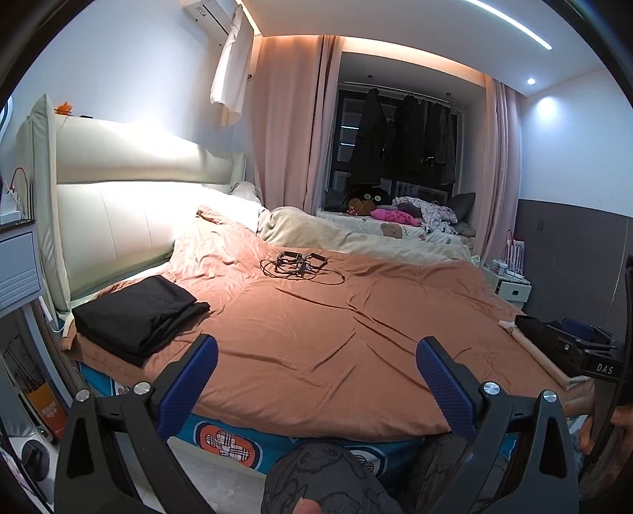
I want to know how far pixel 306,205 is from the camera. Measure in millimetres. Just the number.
1887

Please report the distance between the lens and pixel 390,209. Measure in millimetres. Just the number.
2134

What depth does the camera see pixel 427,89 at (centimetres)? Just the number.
190.5

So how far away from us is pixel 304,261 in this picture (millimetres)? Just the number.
1178

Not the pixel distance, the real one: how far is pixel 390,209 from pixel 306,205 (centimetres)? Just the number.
80.8

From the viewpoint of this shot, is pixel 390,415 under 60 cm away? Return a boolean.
True

